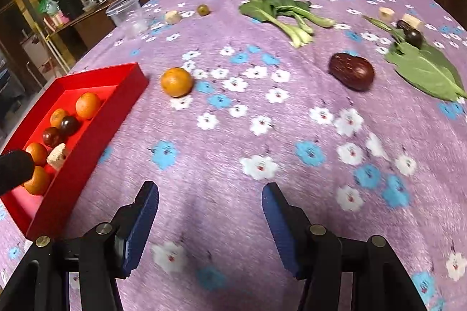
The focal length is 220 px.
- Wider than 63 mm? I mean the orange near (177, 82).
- No
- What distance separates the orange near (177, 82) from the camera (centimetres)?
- 22 cm
